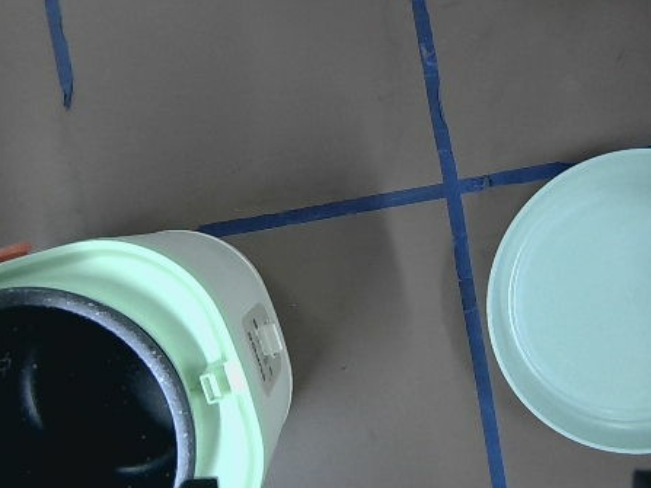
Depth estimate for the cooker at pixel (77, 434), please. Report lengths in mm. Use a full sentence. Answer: Measured from the camera, the cooker at pixel (77, 434) is 417 millimeters away.
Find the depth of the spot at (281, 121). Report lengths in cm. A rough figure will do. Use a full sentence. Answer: Relative to the camera, the spot at (281, 121) sits at a depth of 46 centimeters.
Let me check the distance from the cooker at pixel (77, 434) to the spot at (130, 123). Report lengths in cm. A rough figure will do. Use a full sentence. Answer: From the cooker at pixel (77, 434) to the spot at (130, 123) it is 20 centimeters.
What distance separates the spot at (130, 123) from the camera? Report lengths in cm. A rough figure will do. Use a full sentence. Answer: Looking through the camera, the spot at (130, 123) is about 47 centimeters away.
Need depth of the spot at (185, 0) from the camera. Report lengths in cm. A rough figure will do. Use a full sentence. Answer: From the viewpoint of this photo, the spot at (185, 0) is 46 centimeters away.
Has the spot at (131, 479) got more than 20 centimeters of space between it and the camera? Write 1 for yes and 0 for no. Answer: 1
